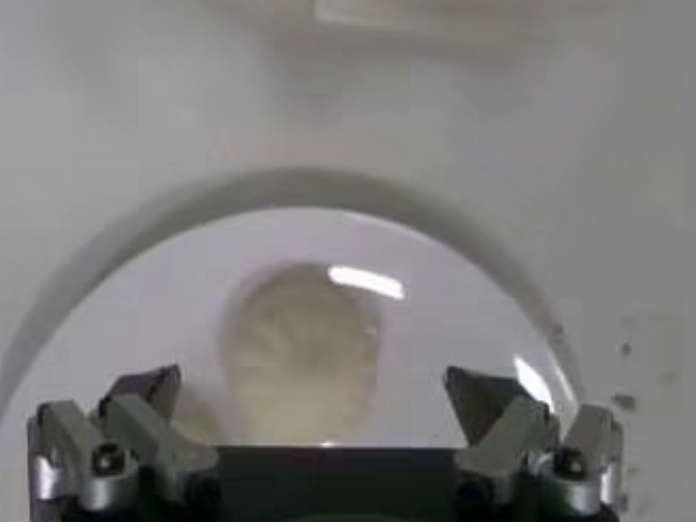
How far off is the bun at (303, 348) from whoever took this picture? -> 37 cm
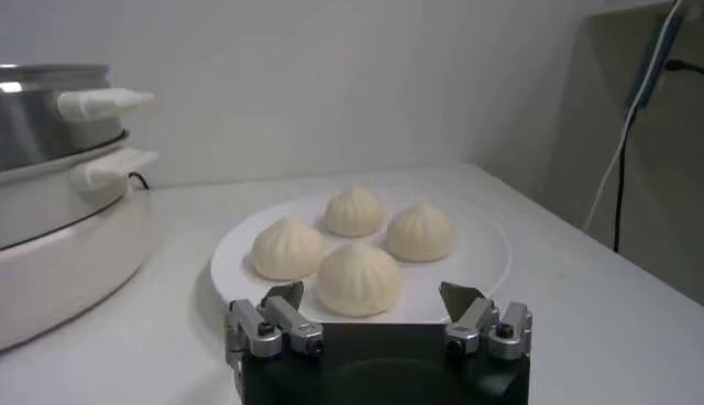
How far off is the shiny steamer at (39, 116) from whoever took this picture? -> 28 cm
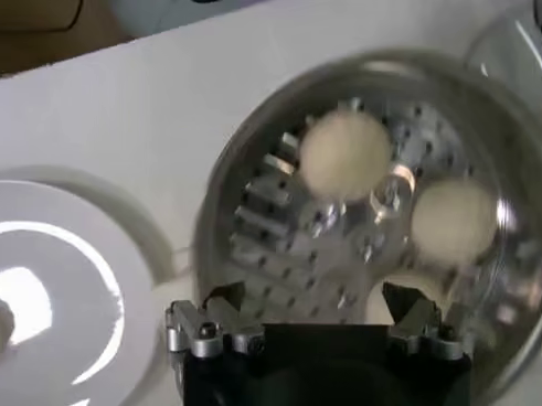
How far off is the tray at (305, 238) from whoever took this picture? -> 32 cm
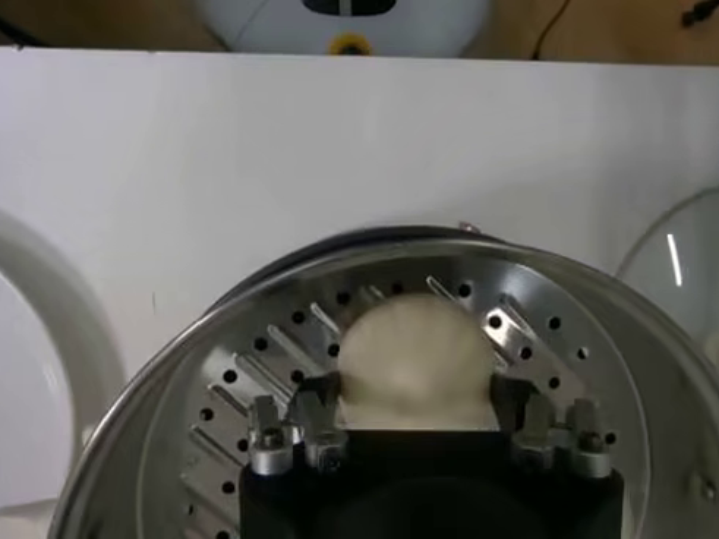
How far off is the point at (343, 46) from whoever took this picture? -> 83 cm
